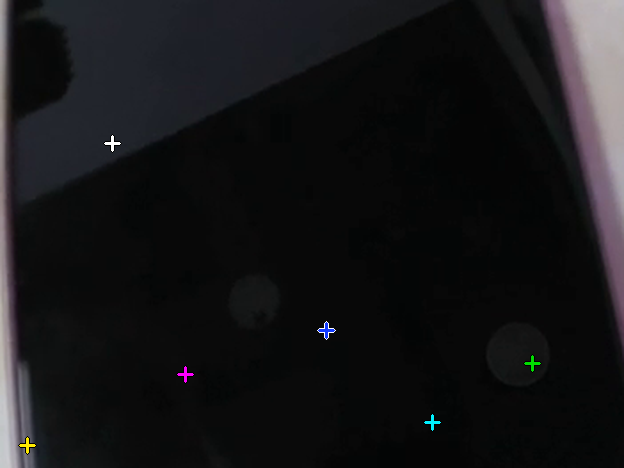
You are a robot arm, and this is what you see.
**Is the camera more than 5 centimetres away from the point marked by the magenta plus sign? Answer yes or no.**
Yes.

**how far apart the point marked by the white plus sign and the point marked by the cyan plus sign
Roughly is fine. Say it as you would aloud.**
Five centimetres.

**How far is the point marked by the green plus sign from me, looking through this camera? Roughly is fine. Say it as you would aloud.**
Eleven centimetres.

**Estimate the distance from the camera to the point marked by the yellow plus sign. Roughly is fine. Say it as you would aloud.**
Ten centimetres.

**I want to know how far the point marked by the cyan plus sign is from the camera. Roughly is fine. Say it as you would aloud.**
Eleven centimetres.

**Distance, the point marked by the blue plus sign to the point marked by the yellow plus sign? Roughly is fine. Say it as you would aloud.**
Four centimetres.

